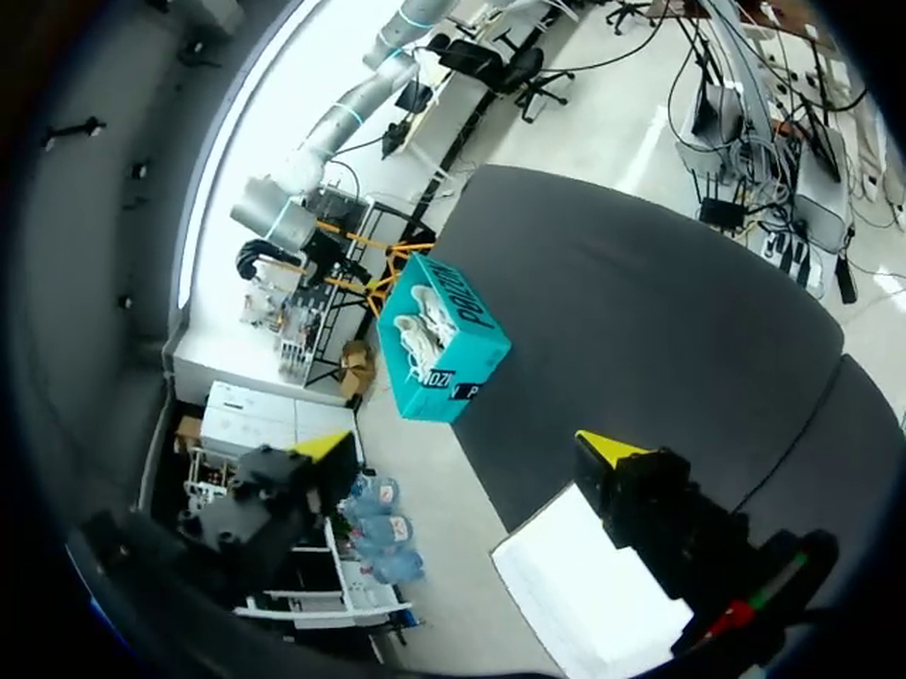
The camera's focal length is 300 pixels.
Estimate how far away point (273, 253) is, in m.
2.314
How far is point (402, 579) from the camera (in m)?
1.658
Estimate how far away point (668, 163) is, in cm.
104.8
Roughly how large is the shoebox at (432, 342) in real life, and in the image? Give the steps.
Real size ≈ 35.5 cm
Opposite edges: (395, 397), (471, 288)
Size in pixels = √((471 − 395)² + (397 − 288)²) = 133 px
